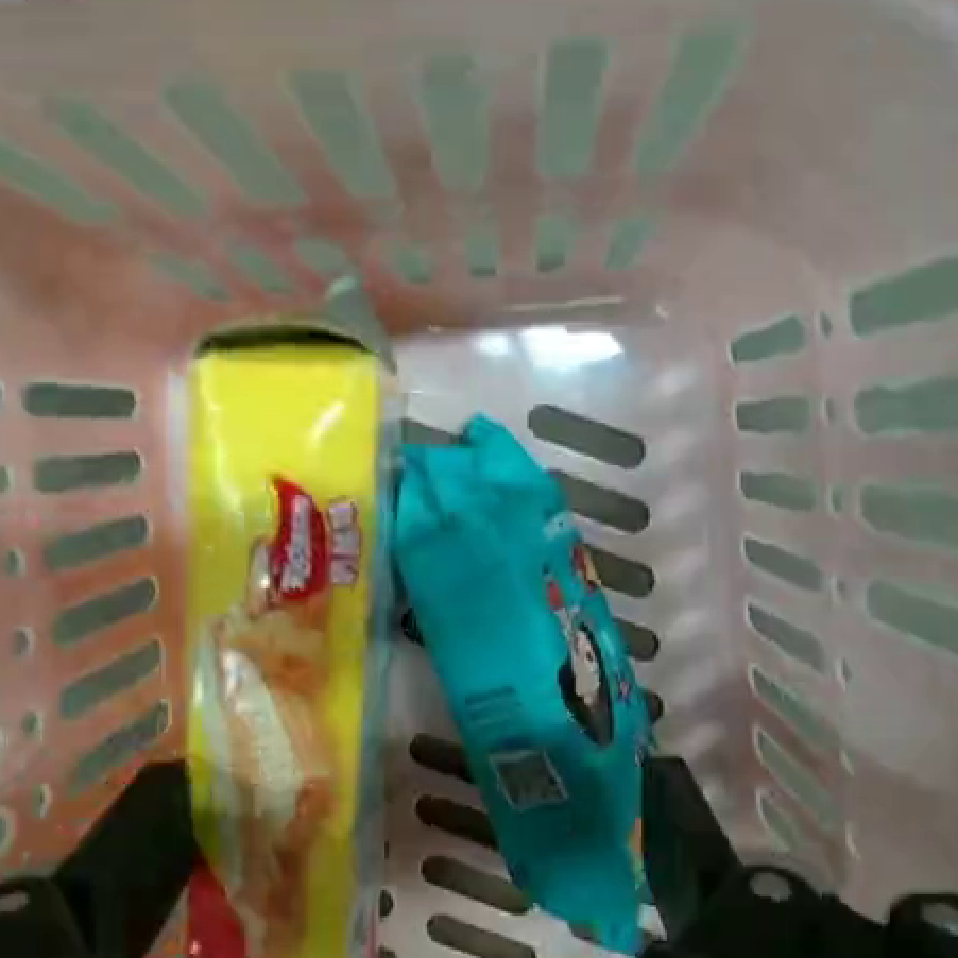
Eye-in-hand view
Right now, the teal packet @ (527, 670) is 1.5 inches from the gripper tips.
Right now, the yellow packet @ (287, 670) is 1.4 inches from the gripper tips.
